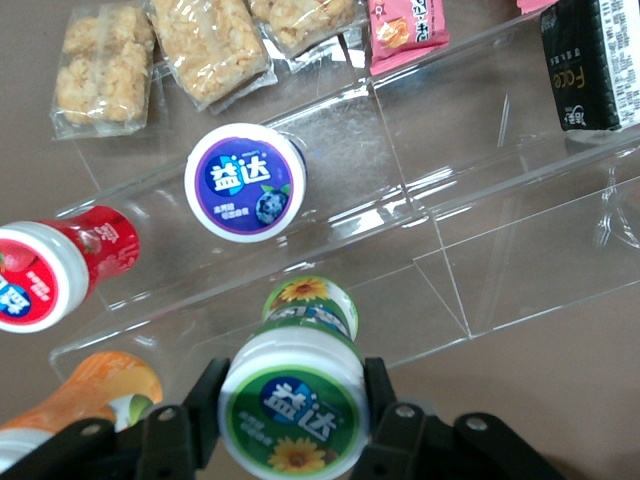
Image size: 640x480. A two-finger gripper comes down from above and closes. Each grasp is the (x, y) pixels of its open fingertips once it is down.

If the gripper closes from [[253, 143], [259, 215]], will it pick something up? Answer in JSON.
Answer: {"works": false, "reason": "too_narrow"}

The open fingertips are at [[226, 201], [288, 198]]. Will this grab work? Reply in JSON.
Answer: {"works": false, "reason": "too_narrow"}

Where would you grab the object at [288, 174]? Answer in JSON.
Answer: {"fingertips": [[229, 109], [283, 246]]}

